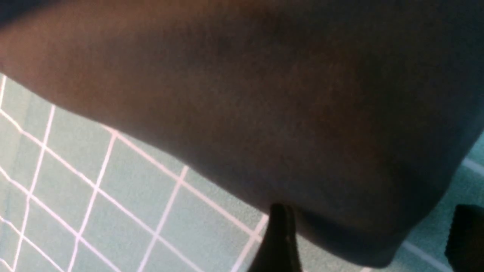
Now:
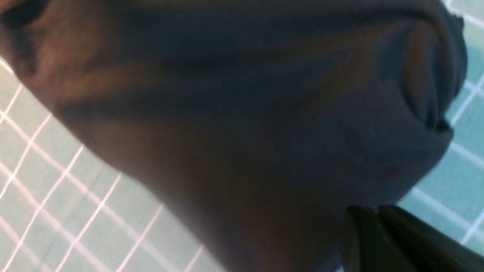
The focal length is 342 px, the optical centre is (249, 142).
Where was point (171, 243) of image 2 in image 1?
[133, 193]
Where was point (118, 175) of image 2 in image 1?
[51, 104]
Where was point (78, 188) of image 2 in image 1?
[14, 128]
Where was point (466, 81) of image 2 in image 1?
out of view
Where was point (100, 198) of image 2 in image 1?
[40, 140]
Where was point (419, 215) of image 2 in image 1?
out of view
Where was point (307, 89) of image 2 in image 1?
out of view
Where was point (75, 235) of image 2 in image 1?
[27, 188]
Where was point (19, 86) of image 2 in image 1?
out of view
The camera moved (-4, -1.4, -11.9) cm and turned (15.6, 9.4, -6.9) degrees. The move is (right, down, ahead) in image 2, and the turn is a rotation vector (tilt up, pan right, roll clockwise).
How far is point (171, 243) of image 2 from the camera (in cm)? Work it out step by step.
In image 1: (133, 193)
Lens distortion: small
Without the rotation = (133, 193) rotated by (-15.6, -9.4, 6.9) degrees = (41, 282)
Shift in x = 41 - 171 = -130 px
Pixels from centre = 41 - 249 = -208 px
Depth = (focal length × move right - pixels from centre × move ahead) / shift = (342 × (-4) - (-208) × (-11.9)) / (-130) = (-1368 - 2475.2) / (-130) = -3843.2 / (-130) = 29.6 cm
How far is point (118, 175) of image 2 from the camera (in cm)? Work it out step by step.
In image 1: (51, 104)
Lens distortion: small
Without the rotation = (51, 104) rotated by (-15.6, -9.4, 6.9) degrees = (-31, 169)
Shift in x = -31 - 118 = -149 px
Pixels from centre = -31 - 249 = -280 px
Depth = (focal length × move right - pixels from centre × move ahead) / shift = (342 × (-4) - (-280) × (-11.9)) / (-149) = (-1368 - 3332) / (-149) = -4700 / (-149) = 31.5 cm
